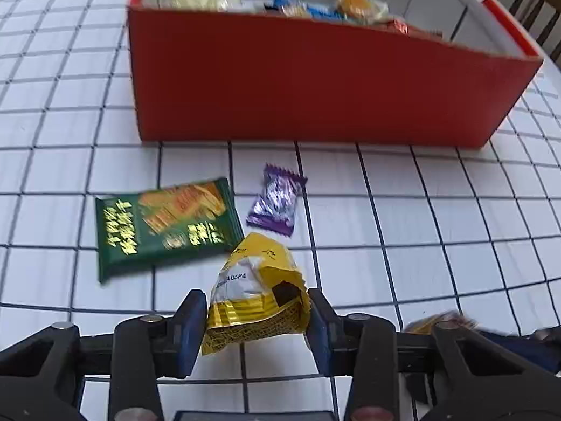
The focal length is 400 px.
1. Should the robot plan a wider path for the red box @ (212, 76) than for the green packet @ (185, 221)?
Yes
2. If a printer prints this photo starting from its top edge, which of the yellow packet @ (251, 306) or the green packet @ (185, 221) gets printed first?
The green packet
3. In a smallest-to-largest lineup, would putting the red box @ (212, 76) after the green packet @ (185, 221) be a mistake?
No
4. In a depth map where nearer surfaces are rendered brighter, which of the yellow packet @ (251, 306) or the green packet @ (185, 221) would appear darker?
The green packet
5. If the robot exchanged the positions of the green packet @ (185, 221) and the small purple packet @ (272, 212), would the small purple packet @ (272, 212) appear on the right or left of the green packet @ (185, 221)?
Left
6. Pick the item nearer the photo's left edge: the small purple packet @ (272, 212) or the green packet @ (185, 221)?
The green packet
